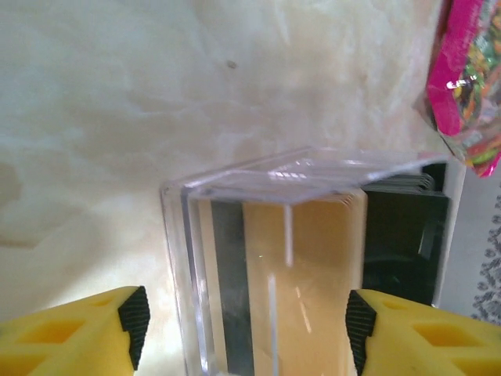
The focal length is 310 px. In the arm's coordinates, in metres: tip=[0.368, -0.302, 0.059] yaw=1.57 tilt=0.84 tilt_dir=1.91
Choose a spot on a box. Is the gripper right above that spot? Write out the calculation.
Box: pixel (266, 266)
Spot straight below the gripper: (169, 260)
Offset right in the picture ≈ 0.021 m
Offset up in the picture ≈ 0.002 m
Picture right, in the arm's axes = (cos(yaw), sin(yaw)) = (cos(1.57), sin(1.57)) = (0.001, 1.000)
Picture up, in the arm's axes = (-sin(yaw), cos(yaw)) = (-1.000, 0.001)
Move = offset right × picture right + offset up × picture up = 0.021 × (0.001, 1.000) + 0.002 × (-1.000, 0.001) = (-0.002, 0.021) m
Goal = tip + move = (0.368, -0.302) + (-0.002, 0.021) = (0.366, -0.281) m
Distance to move = √((-0.002)² + 0.021²) = 0.021 m
Lined up (within 0.02 m)? 0.021 ≥ 0.02, so no
